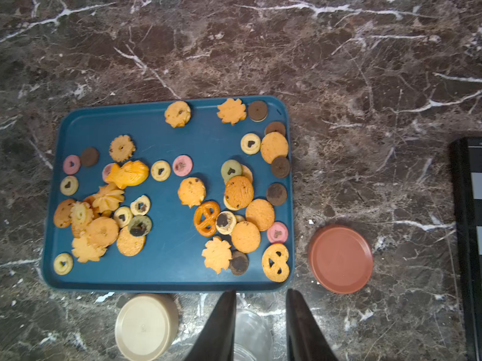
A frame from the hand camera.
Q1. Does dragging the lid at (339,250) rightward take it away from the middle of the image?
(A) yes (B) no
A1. A

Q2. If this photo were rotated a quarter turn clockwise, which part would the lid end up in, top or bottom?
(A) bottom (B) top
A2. A

